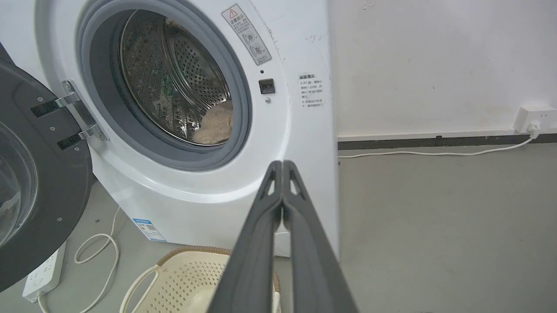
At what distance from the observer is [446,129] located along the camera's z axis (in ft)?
2.607

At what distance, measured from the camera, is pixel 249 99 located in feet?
1.148

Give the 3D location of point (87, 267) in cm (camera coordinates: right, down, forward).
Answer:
(-64.0, 38.6, 69.1)

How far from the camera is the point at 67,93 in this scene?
420 millimetres

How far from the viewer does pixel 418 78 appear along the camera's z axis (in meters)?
0.728

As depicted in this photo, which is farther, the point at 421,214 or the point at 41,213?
the point at 421,214

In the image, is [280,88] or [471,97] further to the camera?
[471,97]

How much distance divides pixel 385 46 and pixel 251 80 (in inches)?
23.66

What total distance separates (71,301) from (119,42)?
757 millimetres

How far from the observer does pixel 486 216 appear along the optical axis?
575 mm

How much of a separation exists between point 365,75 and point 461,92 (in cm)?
33.1

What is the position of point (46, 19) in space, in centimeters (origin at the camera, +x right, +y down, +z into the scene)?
(-39.4, -23.1, 33.8)

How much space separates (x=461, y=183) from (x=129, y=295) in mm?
967

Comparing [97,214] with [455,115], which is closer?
[455,115]

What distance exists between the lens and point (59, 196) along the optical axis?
42.2cm

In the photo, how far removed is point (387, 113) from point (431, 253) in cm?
50.7

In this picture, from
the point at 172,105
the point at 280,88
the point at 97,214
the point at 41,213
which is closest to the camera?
the point at 280,88

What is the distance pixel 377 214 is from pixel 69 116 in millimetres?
821

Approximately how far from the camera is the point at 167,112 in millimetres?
575

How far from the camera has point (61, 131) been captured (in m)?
0.405

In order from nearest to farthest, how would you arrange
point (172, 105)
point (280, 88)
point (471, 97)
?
point (280, 88) < point (172, 105) < point (471, 97)

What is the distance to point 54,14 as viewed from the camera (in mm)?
334

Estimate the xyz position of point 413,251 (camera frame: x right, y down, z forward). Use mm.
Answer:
(358, 257, 546)
